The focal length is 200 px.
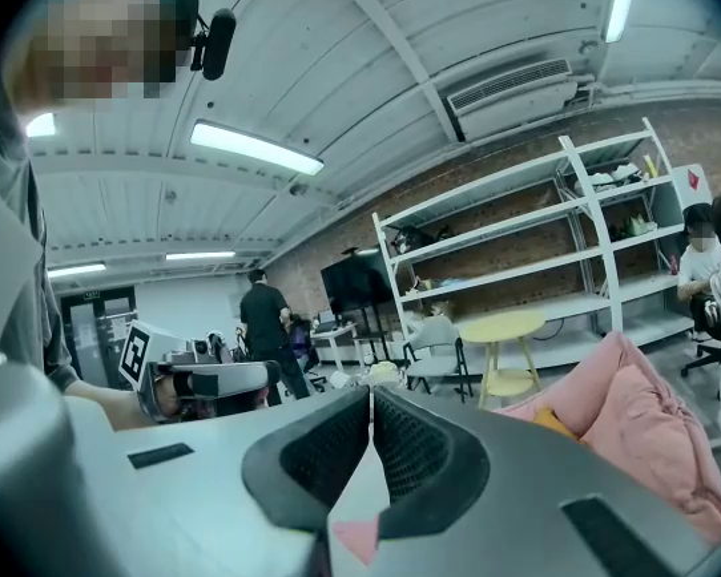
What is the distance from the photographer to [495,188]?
1.676 metres

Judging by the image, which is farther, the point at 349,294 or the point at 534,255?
the point at 349,294

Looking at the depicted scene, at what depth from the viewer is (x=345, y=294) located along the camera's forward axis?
285.6cm

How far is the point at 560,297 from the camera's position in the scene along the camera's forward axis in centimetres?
158.3

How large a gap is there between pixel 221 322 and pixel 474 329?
538.7 centimetres

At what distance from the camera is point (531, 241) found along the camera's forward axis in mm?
1750

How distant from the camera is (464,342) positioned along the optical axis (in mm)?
2434

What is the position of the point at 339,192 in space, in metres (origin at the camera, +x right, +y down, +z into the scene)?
(-0.351, -1.594, 3.152)

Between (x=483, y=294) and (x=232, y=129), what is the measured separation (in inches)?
113.93

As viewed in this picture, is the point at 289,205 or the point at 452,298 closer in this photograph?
the point at 452,298

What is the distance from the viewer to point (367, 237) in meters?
3.066

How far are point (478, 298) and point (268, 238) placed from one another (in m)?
4.203

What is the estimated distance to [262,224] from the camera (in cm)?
350.3

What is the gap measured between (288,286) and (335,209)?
7.055 ft

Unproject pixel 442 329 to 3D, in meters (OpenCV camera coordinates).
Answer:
(0.757, 0.377, 1.757)

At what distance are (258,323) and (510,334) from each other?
224.0 centimetres

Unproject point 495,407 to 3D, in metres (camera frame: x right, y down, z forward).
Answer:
(1.080, 0.965, 1.281)

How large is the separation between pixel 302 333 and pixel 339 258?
1.391m

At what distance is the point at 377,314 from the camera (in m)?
2.760

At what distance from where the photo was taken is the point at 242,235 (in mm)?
3601

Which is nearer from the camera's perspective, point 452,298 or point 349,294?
point 452,298

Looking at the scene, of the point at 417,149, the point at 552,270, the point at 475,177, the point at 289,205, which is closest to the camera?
the point at 552,270

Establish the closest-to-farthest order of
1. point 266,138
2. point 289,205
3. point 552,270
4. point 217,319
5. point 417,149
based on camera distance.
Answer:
1. point 266,138
2. point 552,270
3. point 417,149
4. point 289,205
5. point 217,319
